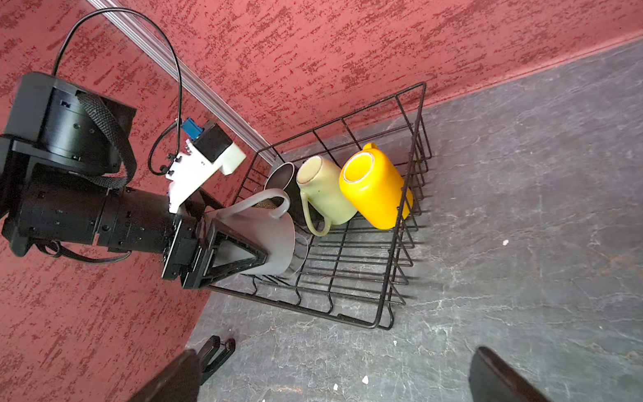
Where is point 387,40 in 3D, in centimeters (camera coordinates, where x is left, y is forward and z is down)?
(-12.1, 50.6, -27.1)

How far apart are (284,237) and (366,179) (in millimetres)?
130

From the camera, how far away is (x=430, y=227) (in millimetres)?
413

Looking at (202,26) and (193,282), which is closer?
(193,282)

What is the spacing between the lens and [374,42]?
520 mm

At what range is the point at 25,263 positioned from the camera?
1.816 ft

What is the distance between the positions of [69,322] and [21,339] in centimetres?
6.7

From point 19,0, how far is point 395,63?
75.4cm

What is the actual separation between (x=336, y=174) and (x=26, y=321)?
2.142ft

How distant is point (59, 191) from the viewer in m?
0.23

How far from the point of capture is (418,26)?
46.9 cm

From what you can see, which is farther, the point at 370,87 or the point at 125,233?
the point at 370,87

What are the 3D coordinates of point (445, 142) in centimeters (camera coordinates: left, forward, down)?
(-21.8, 48.1, -9.6)

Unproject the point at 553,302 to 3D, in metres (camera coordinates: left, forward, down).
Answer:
(-0.240, 0.275, 0.098)

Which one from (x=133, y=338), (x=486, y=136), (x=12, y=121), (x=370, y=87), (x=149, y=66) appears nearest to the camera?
(x=12, y=121)

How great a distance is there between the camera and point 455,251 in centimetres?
36.9

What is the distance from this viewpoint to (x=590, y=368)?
0.23m

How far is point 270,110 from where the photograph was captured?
0.79 m

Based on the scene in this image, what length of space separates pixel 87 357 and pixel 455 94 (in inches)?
36.03

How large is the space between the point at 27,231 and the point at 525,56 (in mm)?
655

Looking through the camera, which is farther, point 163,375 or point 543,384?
point 543,384

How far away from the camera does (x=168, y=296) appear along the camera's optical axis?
0.72 meters

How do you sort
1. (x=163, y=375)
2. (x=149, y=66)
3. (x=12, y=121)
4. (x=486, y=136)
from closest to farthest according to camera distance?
(x=163, y=375) → (x=12, y=121) → (x=486, y=136) → (x=149, y=66)
